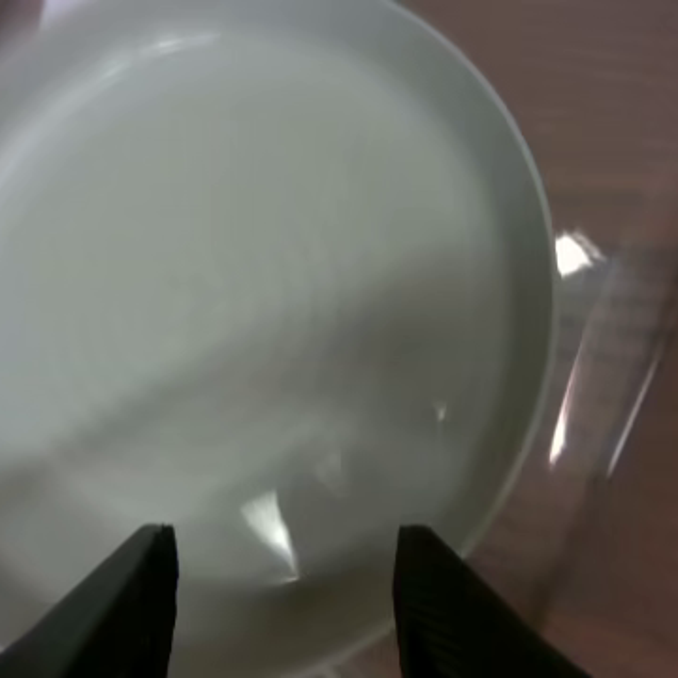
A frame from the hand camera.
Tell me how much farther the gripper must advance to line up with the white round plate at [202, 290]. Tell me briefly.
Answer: Around 103 mm forward.
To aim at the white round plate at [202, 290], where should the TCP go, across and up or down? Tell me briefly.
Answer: Move 23 mm left and 7 mm up to align with the white round plate at [202, 290].
